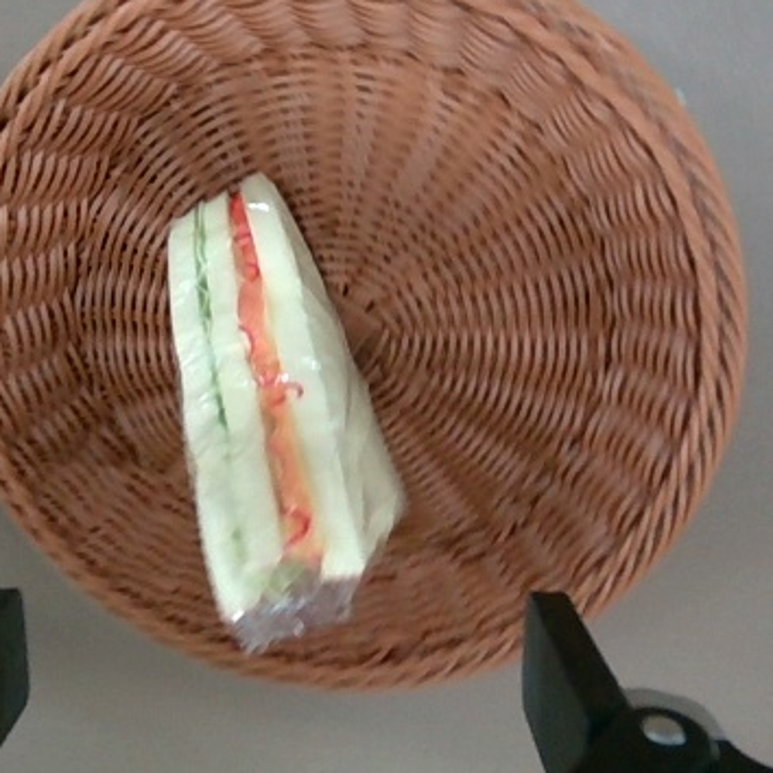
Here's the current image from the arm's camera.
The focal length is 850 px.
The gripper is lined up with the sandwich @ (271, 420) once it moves 0.010 meters left and 0.006 meters up.
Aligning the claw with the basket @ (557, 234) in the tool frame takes 0.095 meters right and 0.062 meters up.
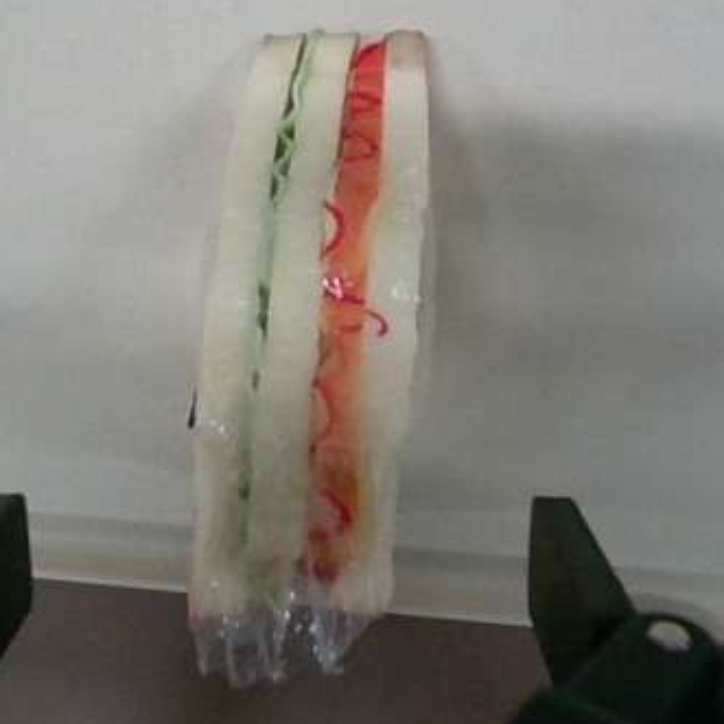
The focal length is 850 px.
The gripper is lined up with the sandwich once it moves 0.004 meters right and 0.026 meters up.
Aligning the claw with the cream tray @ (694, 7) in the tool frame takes 0.107 meters right and 0.102 meters up.
